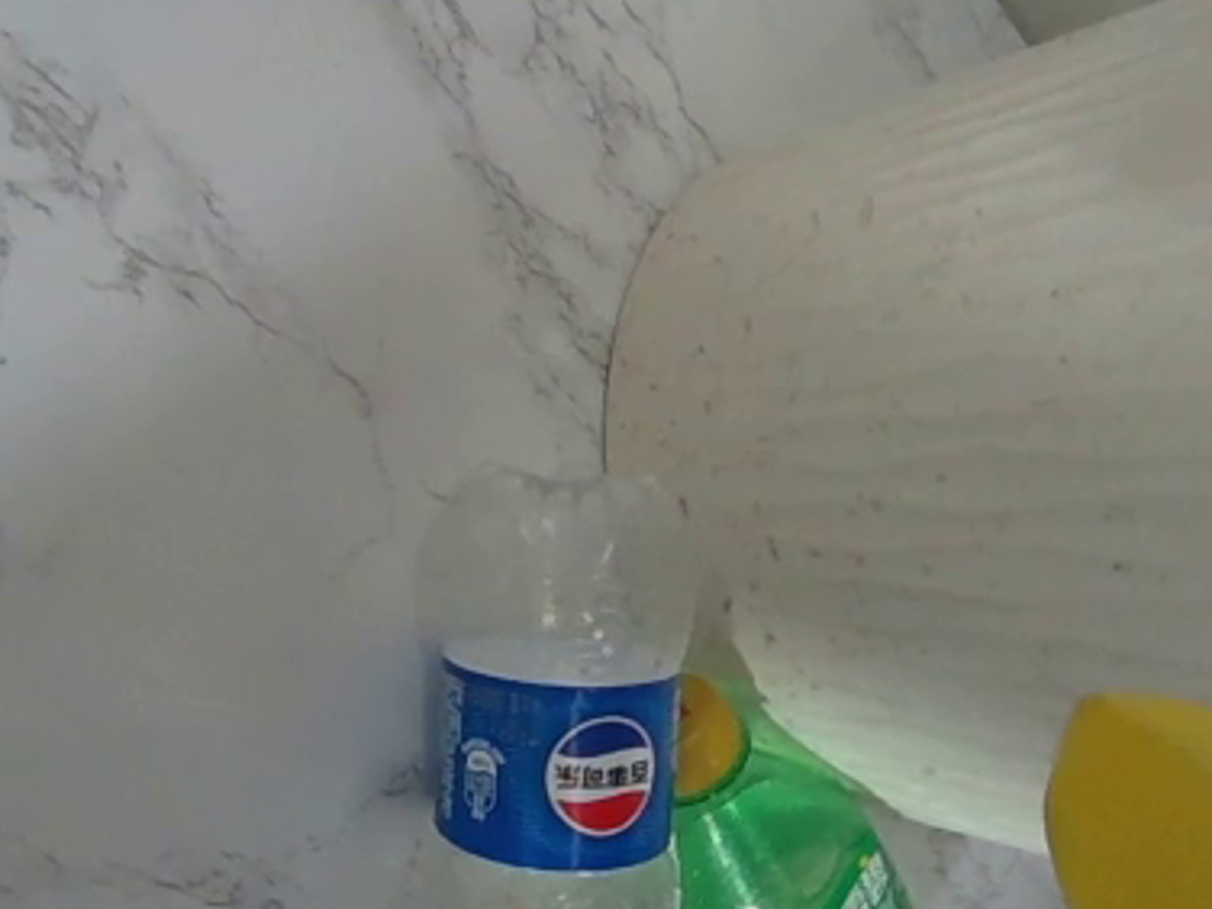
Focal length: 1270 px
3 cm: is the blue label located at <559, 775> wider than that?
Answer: yes
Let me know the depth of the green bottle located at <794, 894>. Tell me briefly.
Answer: That's 33.0 cm.
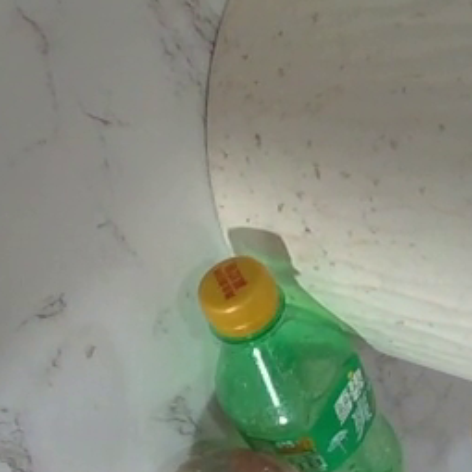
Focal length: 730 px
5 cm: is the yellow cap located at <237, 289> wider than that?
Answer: no
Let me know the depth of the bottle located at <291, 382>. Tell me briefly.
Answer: That's 29.3 cm.
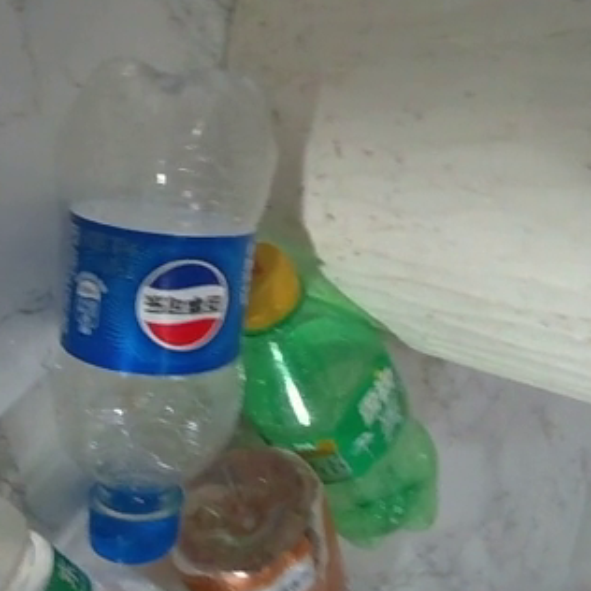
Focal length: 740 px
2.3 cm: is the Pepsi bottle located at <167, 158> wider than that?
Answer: yes
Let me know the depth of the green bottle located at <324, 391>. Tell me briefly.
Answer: That's 27.3 cm.
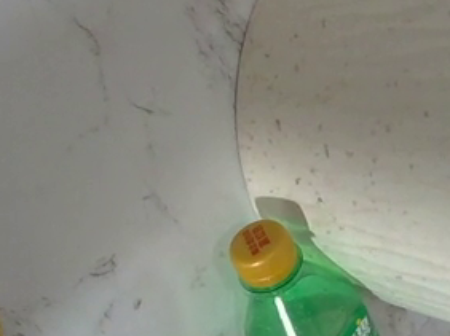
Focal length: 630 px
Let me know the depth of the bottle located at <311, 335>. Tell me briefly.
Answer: That's 29.8 cm.
